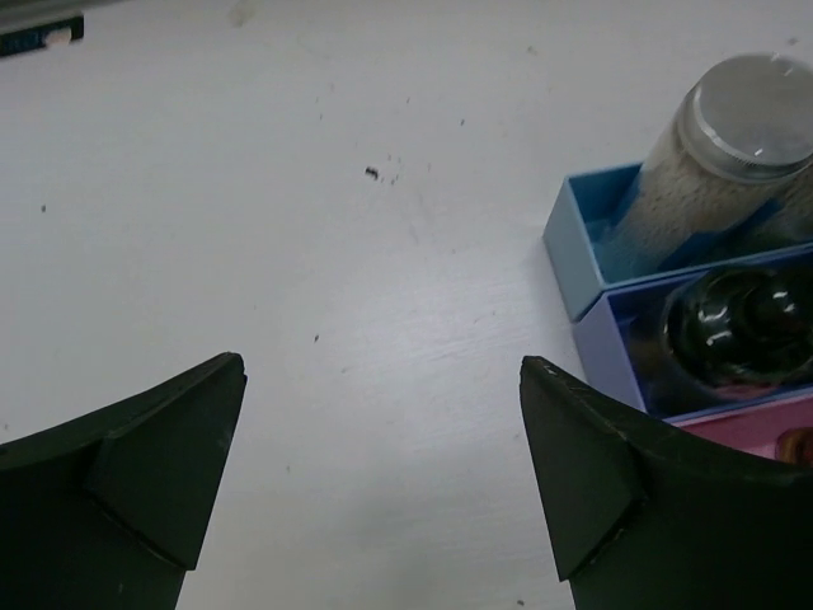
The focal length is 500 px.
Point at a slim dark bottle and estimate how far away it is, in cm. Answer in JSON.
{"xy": [732, 333], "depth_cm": 21.6}
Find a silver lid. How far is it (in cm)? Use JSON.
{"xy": [746, 115], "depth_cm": 20.7}
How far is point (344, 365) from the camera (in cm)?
34.8
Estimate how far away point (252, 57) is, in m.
0.440
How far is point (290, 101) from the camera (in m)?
0.421
